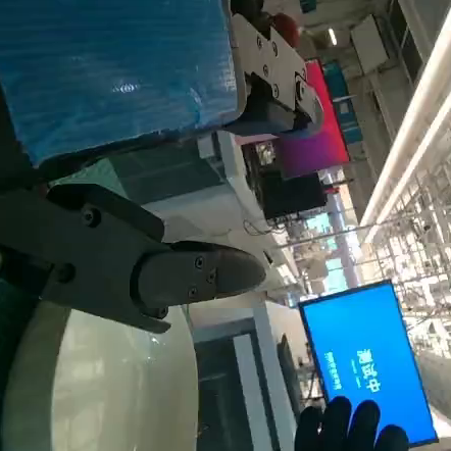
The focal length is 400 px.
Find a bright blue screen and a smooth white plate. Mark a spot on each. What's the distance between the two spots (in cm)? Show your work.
Bright blue screen: at (368, 359), depth ≈ 142.6 cm
Smooth white plate: at (98, 393), depth ≈ 34.9 cm
Offset in the image plane ≈ 66.9 cm
Depth offset = 142.6 - 34.9 = 107.7 cm
Total distance = sqrt(offset in the image plane^2 + depth offset^2) = sqrt(66.9^2 + 107.7^2) = 126.8 cm
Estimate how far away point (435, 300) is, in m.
5.532
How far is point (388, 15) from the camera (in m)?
5.503
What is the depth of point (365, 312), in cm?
146.4
